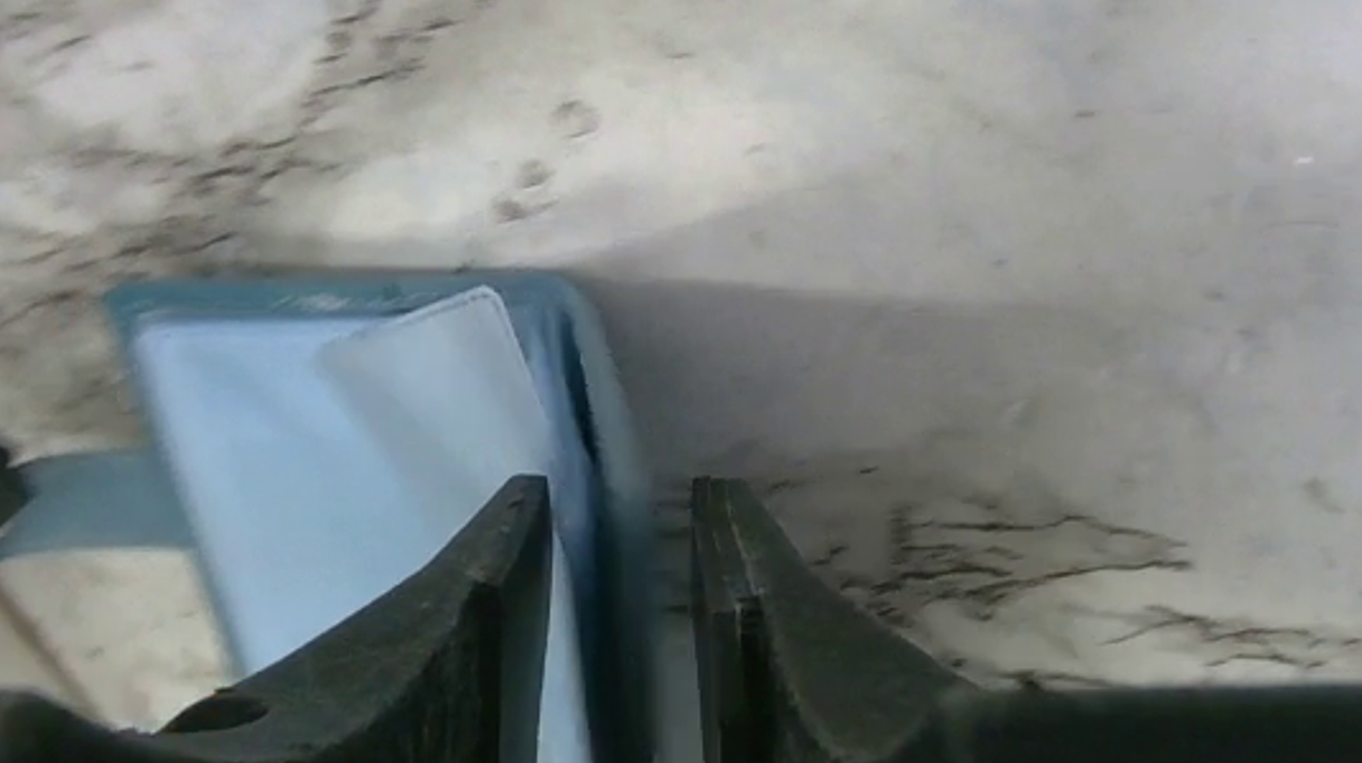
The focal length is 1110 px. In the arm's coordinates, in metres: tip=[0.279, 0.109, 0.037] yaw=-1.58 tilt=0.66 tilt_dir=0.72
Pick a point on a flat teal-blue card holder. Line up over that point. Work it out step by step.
Flat teal-blue card holder: at (327, 431)
Spot straight below the gripper: (699, 426)
Error right in the picture ~ -0.061 m
Error up in the picture ~ -0.008 m
Picture right, in the arm's axes = (cos(yaw), sin(yaw)) = (cos(-1.58), sin(-1.58)) = (-0.009, -1.000)
Picture up, in the arm's axes = (-sin(yaw), cos(yaw)) = (1.000, -0.009)
Move = error right * picture right + error up * picture up = -0.061 * (-0.009, -1.000) + (-0.008) * (1.000, -0.009) = (-0.007, 0.061) m
Target = tip + move = (0.279, 0.109) + (-0.007, 0.061) = (0.272, 0.170) m
Distance to move = sqrt((-0.007)**2 + 0.061**2) = 0.061 m
Lined up before the move (within 0.02 m)? 0.061 >= 0.02, so no
